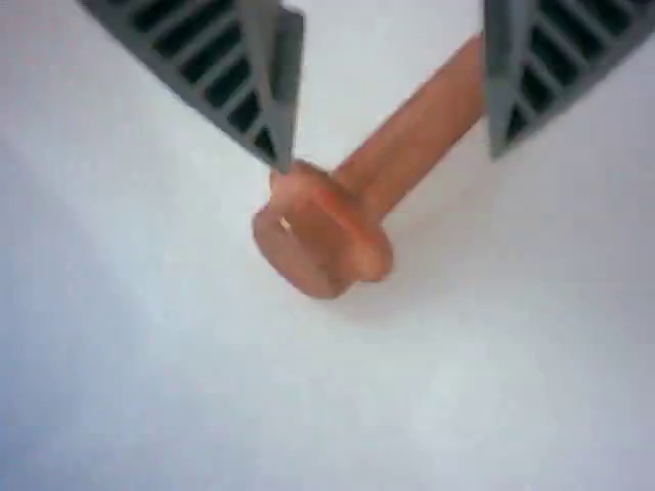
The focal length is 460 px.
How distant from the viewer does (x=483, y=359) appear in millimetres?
176

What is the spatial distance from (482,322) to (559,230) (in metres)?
0.042

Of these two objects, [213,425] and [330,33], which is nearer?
[330,33]

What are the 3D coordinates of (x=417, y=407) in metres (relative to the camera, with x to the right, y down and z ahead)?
(0.036, 0.065, 0.185)

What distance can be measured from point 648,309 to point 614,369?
0.086ft

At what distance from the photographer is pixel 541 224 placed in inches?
6.15

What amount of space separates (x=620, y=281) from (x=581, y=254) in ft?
0.057

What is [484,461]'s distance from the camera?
192 mm

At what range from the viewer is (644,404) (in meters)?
0.176

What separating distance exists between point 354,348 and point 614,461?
11.6 centimetres

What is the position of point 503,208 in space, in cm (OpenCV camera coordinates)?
(5.9, -1.3, 15.5)

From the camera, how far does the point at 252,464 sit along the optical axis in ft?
0.664

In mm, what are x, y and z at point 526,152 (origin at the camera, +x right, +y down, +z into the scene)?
(64, -30, 149)

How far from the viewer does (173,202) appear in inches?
6.43

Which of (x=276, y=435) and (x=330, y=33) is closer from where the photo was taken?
(x=330, y=33)

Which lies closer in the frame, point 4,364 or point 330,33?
point 330,33

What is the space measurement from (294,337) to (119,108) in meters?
0.102

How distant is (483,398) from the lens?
7.13 inches

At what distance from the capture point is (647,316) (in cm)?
16.4

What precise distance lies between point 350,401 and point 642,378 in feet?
0.361

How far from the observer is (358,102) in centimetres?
14.7
